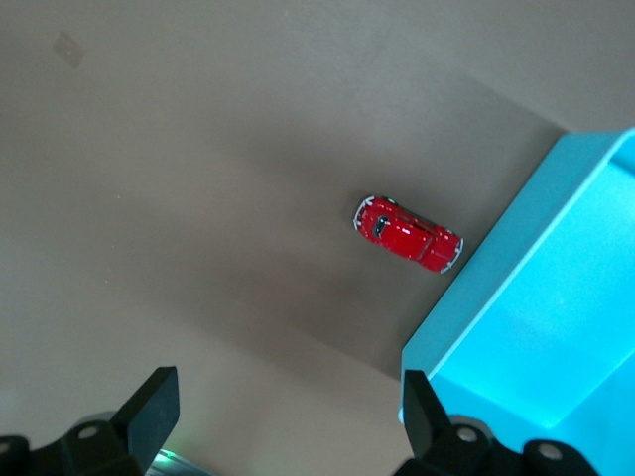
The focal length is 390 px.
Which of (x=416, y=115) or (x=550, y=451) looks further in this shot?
(x=416, y=115)

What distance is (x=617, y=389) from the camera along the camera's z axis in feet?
1.403

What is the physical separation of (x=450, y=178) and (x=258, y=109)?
0.680ft

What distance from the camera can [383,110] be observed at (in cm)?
37.4

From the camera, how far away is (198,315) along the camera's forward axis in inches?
18.86

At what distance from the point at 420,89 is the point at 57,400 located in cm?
64.2

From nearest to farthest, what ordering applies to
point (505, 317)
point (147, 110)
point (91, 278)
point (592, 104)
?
point (592, 104) < point (147, 110) < point (505, 317) < point (91, 278)

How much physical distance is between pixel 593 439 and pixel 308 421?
0.336 metres

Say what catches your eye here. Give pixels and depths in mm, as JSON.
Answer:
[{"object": "blue box", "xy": [536, 317], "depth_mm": 432}, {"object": "red beetle toy", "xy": [409, 232], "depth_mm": 376}]

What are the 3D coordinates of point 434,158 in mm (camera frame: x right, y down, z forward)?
(115, -82, 385)

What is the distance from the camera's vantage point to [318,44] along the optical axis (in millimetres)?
360

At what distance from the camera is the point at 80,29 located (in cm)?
37.9

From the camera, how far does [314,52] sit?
36.3 centimetres

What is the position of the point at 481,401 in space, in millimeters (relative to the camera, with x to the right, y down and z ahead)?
(198, 198, 467)

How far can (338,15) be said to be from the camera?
0.350 metres

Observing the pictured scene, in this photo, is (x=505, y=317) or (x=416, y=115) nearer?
(x=416, y=115)

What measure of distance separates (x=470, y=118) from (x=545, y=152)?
0.080 m

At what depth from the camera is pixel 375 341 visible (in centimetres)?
46.3
